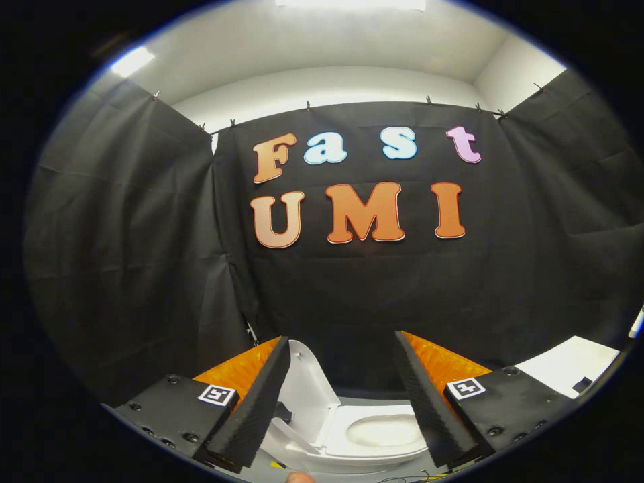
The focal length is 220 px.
Prompt: Judge whether pixel (x=462, y=276) lies more than 170 centimetres away from the camera. (yes/no)
Response: No.

Prompt: Based on this photo, what's the distance between pixel (x=462, y=276) and pixel (x=494, y=133)? Reply in plain English.
Response: Somewhere around 115.6 centimetres.

Prompt: How far is pixel (x=379, y=127) away from pixel (x=337, y=143)? Reply in plain English.
Response: roughly 28.8 centimetres

Prompt: Can you tell how far pixel (x=379, y=127) is from the camera? Reply in plain English.
Response: About 112.7 centimetres.

Prompt: What's the camera depth reading for pixel (x=210, y=253)? Reply in plain English.
Response: Pixel (x=210, y=253) sits about 121.6 centimetres away.

